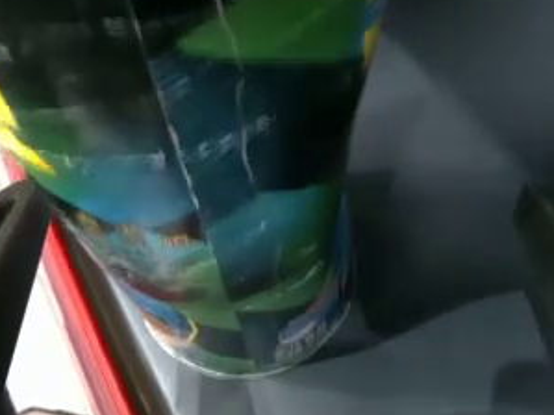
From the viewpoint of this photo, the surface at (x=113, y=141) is 0.073 metres away.
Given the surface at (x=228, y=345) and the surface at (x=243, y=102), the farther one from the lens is the surface at (x=228, y=345).
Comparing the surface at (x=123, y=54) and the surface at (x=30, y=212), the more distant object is the surface at (x=30, y=212).
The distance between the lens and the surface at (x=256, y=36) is 0.065 metres.
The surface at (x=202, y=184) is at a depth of 0.084 metres.
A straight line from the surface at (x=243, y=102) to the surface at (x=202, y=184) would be 0.016 metres long.
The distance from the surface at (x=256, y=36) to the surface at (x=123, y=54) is 0.014 metres.
